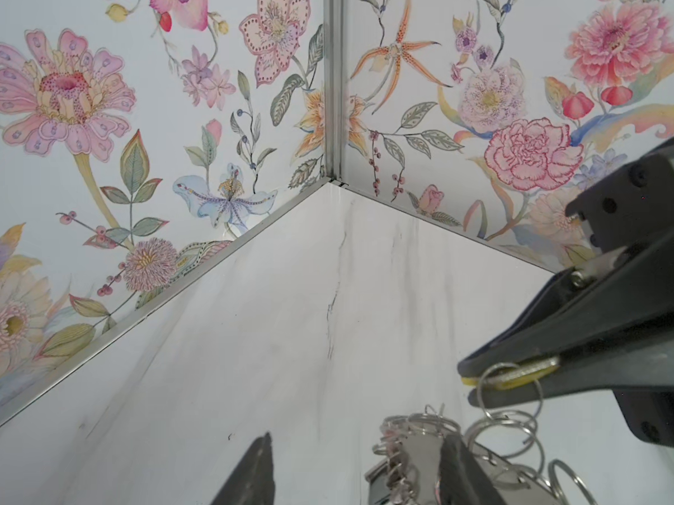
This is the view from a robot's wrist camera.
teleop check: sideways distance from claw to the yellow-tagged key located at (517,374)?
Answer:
Right 5.0cm
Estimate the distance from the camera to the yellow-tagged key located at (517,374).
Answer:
11.5cm
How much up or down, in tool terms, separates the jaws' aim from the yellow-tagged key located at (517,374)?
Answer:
Up 0.3cm
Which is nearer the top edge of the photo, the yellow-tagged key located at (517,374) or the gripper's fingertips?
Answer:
The yellow-tagged key located at (517,374)
